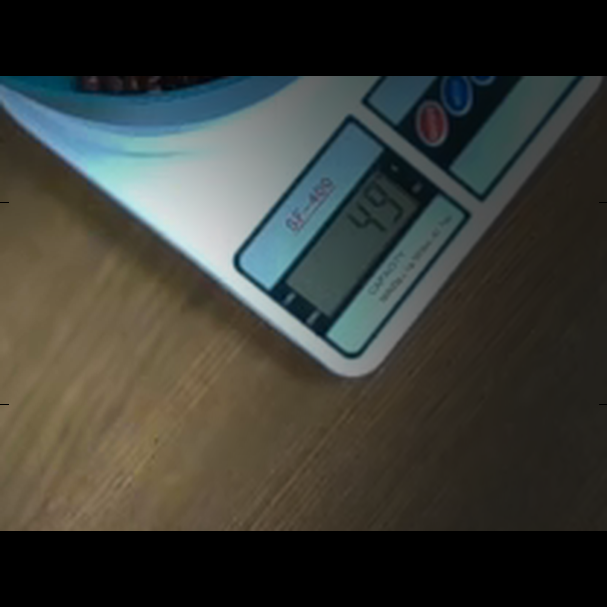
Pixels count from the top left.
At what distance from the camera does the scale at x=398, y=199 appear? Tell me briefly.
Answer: Approximately 33.7 cm.
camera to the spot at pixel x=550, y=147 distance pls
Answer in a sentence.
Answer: The depth is 34.3 cm.
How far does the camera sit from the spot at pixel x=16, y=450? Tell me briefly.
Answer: Estimated at 34.5 cm.
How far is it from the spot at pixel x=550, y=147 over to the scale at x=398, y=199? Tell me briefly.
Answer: 6.0 cm
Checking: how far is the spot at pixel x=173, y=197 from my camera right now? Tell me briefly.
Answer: 33.5 cm.
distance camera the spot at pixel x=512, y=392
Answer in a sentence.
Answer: It's about 34.0 cm away.
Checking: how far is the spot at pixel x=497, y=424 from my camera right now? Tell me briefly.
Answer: 33.8 cm from the camera.
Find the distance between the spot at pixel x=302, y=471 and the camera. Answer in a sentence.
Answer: I'd say 33.9 cm.
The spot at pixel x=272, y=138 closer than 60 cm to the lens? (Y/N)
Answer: Y.
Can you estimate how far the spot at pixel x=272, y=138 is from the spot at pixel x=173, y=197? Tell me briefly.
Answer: About 4.0 cm, straight-line.
